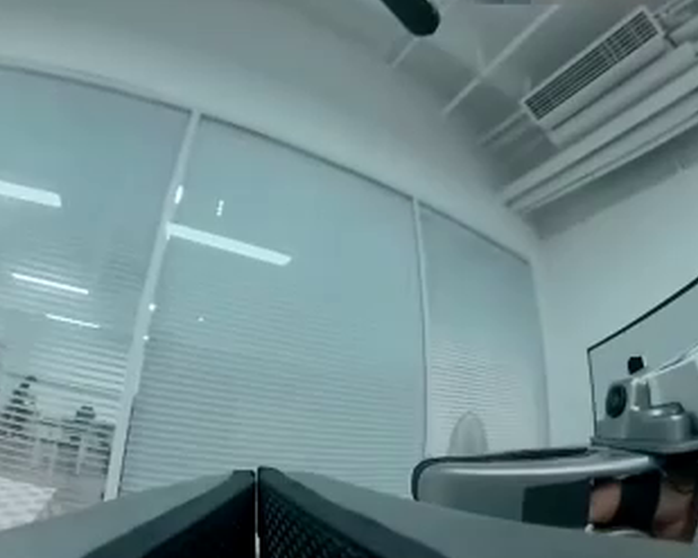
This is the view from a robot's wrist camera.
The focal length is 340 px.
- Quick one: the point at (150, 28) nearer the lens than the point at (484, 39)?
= yes
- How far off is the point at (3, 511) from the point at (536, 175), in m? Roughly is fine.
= 2.9
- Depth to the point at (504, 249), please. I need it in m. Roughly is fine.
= 2.2
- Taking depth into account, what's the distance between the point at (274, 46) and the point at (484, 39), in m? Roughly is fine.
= 1.2
